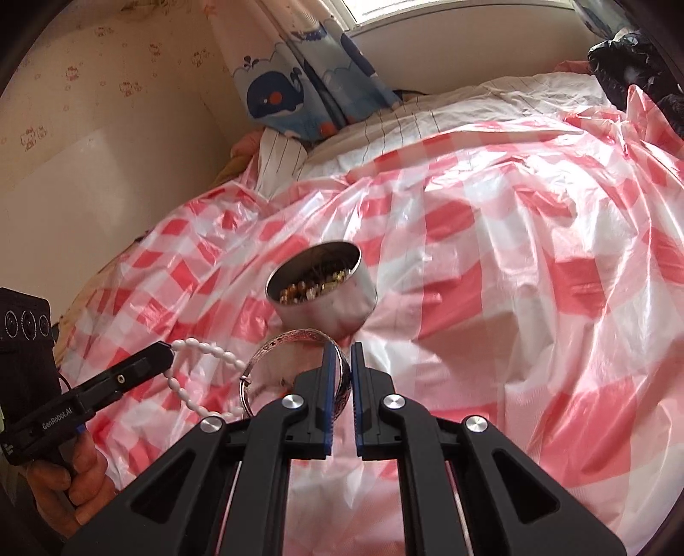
Looking through the camera, the surface at x=528, y=387 is about 10.1 cm away.
The distance from the surface at x=515, y=385 to the surface at x=390, y=251 is 20.4 cm.
Measured from the camera, the farther of the surface at x=515, y=385 and the surface at x=358, y=110 is the surface at x=358, y=110.
The picture puts the surface at x=292, y=104 at a depth of 83.5 cm.
The surface at x=390, y=251 appears at a camera distance of 28.7 cm.
In this image, the depth of the surface at x=338, y=454 is roughly 14.4 cm.
